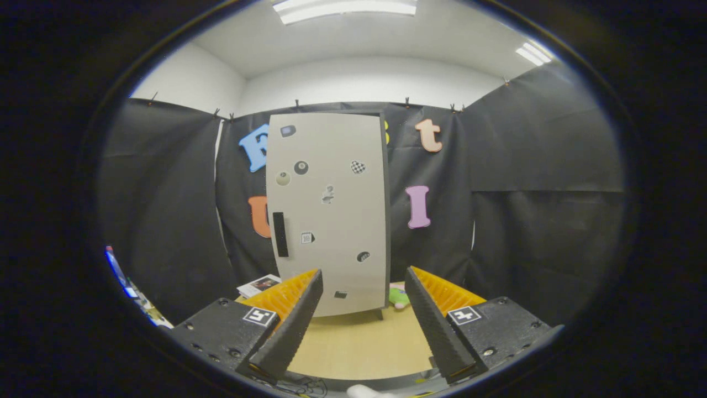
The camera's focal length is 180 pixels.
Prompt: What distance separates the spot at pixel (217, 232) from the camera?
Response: Somewhere near 96.0 centimetres.

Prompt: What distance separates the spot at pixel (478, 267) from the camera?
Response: Somewhere near 95.9 centimetres.

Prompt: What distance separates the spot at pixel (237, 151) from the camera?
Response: Somewhere near 106.5 centimetres.

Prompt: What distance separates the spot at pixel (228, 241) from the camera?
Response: Somewhere near 102.4 centimetres.

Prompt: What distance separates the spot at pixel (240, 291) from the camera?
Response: Somewhere near 66.7 centimetres.

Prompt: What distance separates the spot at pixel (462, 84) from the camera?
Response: Somewhere near 105.7 centimetres.

